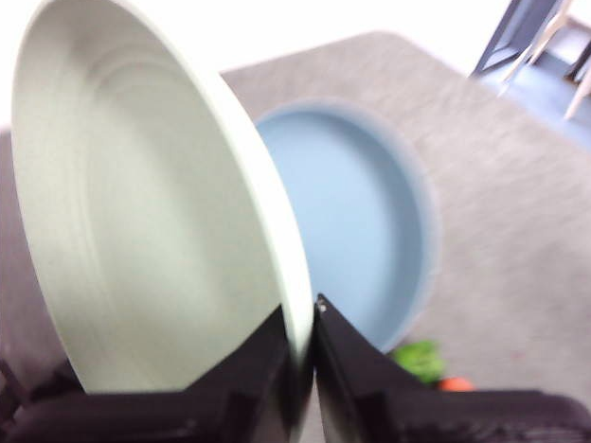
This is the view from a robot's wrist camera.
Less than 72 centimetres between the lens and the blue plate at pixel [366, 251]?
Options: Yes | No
Yes
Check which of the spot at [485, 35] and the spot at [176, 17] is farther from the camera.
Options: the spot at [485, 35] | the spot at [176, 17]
the spot at [485, 35]
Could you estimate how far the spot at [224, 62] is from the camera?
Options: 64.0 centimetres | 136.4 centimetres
64.0 centimetres
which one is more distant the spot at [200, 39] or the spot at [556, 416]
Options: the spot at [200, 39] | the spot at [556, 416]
the spot at [200, 39]
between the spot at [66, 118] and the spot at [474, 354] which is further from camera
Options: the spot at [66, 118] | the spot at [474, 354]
the spot at [474, 354]
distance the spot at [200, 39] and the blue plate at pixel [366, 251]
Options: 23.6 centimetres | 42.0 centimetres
42.0 centimetres
